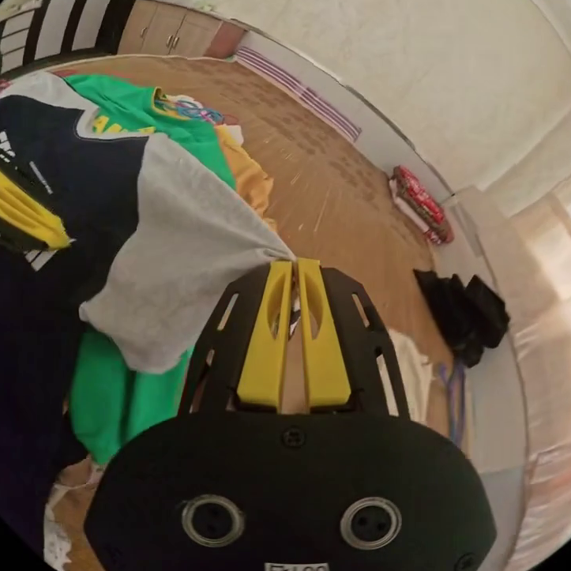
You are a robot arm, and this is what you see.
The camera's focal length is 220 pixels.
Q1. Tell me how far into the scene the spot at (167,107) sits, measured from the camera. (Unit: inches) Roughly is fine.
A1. About 16 inches from the camera.

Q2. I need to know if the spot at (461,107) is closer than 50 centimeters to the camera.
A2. No.

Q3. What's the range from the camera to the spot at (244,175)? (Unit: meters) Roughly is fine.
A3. The camera is 0.45 meters from the spot at (244,175).

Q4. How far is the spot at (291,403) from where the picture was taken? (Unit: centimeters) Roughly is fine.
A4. The spot at (291,403) sits about 35 centimeters away.

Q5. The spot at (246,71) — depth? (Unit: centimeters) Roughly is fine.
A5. Its depth is about 123 centimeters.

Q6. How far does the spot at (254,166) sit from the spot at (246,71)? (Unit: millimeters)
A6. Approximately 1586 millimeters.

